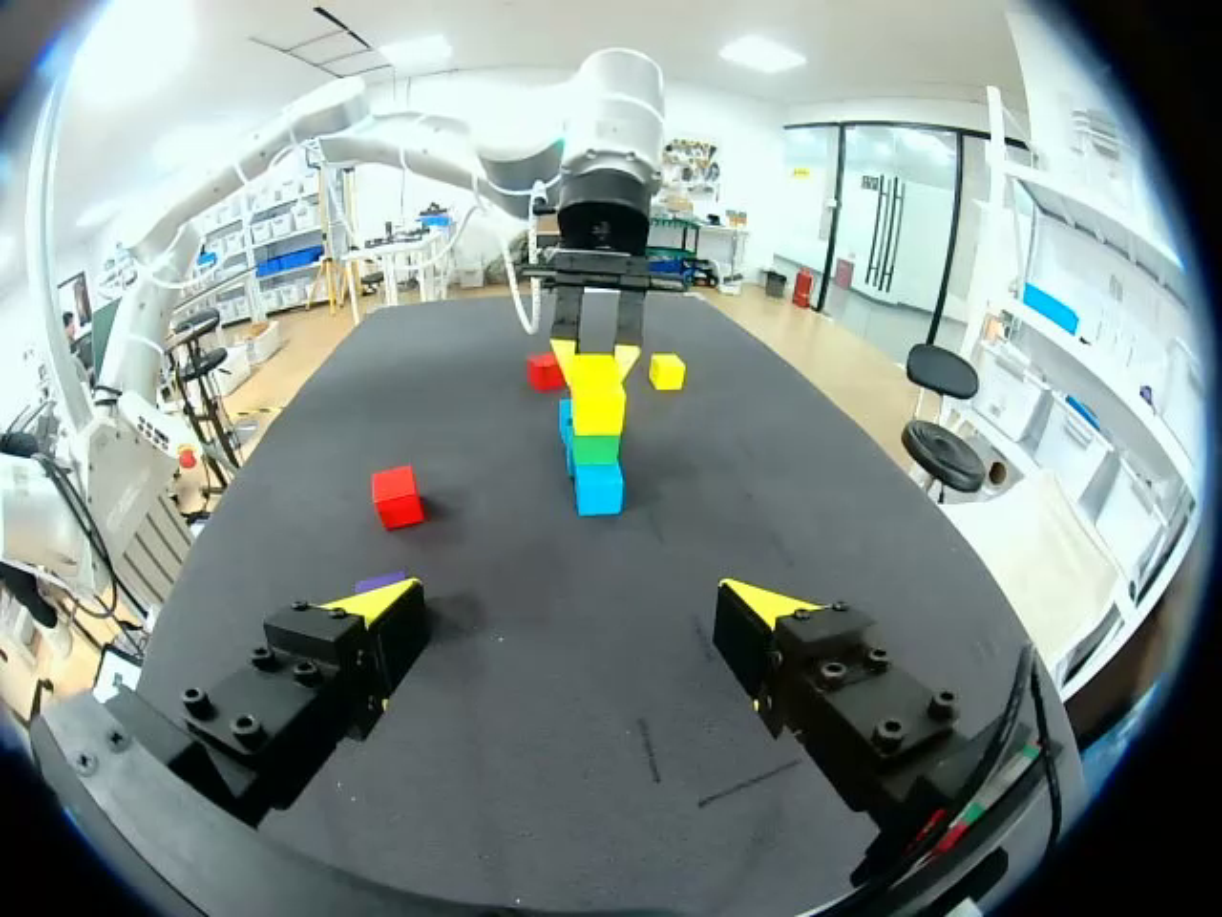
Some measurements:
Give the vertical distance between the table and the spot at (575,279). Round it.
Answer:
~5 inches
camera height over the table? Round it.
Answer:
~8 inches
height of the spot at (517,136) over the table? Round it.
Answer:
~11 inches
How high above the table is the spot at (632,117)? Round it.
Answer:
~11 inches
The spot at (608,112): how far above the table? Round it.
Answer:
~11 inches
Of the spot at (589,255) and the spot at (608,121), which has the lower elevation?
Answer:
The spot at (589,255)
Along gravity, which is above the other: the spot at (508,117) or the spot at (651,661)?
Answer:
The spot at (508,117)
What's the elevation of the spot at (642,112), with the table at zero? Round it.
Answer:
~12 inches
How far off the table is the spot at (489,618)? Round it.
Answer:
~0 inches
